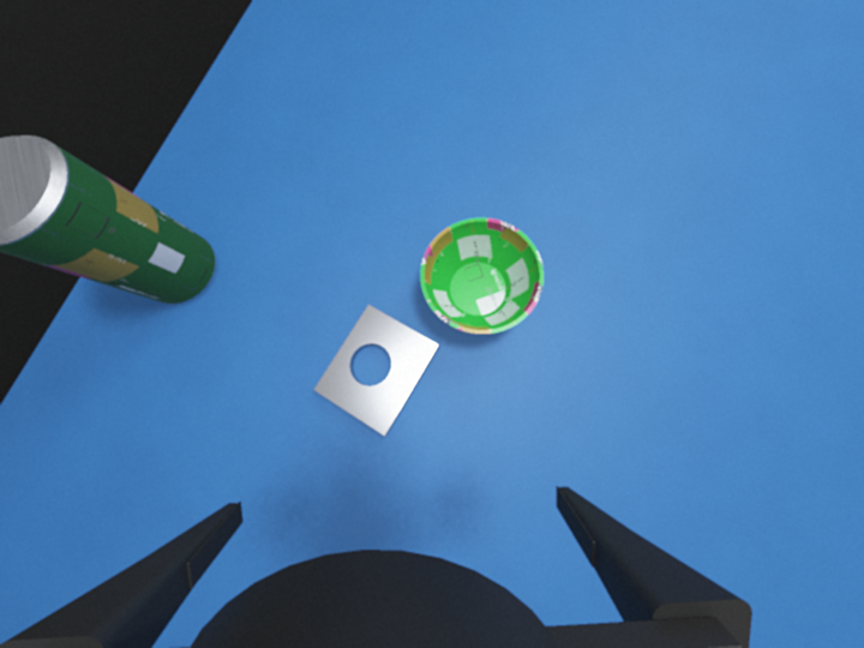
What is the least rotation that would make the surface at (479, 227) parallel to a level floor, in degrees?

approx. 67°

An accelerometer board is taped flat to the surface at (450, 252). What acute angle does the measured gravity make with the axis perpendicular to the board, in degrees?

approx. 60°

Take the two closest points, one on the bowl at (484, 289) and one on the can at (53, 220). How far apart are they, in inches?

approx. 7.2 in

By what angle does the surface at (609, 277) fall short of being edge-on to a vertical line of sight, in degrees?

approx. 90°

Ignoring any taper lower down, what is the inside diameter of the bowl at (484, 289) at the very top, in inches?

approx. 3.2 in

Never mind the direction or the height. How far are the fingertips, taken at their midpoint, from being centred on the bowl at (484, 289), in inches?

approx. 4.9 in

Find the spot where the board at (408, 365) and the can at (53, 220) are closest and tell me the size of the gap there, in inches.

approx. 5.2 in

